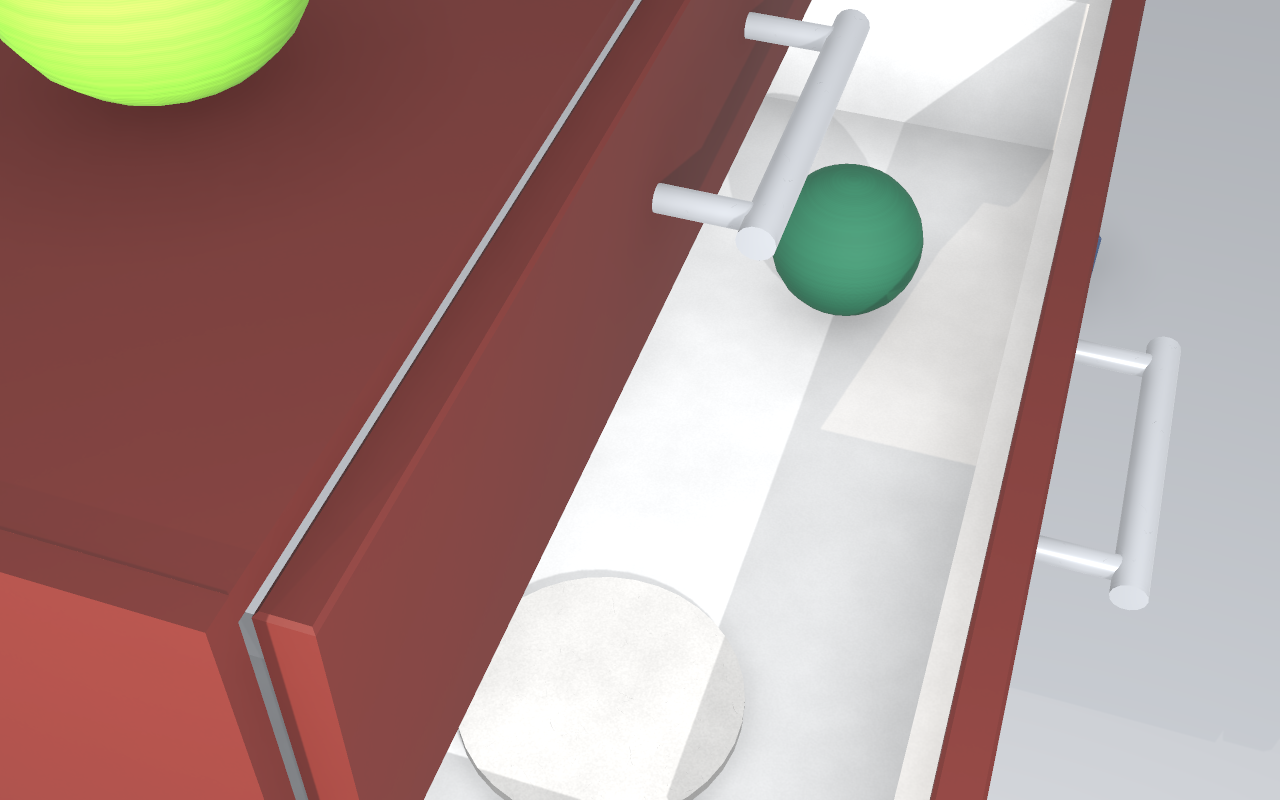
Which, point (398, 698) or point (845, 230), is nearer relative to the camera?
point (398, 698)

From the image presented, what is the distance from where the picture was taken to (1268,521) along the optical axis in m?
0.656

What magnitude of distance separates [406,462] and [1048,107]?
445mm

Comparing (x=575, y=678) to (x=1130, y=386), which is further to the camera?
(x=1130, y=386)

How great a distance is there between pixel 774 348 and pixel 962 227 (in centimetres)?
10.8

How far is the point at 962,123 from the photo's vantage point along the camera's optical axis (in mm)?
663

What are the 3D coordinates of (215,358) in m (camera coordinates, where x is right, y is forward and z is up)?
(-0.079, 0.284, 0.008)

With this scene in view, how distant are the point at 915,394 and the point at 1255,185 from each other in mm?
370

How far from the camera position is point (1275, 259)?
30.60 inches

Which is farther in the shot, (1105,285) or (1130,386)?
(1105,285)

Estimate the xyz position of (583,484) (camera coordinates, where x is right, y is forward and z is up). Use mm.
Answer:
(-19, 525, -29)

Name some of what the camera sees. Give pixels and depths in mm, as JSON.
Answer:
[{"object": "coaster", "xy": [606, 697], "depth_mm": 460}]

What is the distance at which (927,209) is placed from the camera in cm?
62.9

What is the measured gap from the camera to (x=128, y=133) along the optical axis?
33.3 centimetres

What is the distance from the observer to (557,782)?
44.0 cm

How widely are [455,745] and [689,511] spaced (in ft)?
0.379

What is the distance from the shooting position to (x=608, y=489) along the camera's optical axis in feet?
1.716

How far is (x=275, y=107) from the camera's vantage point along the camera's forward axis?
34.0 cm
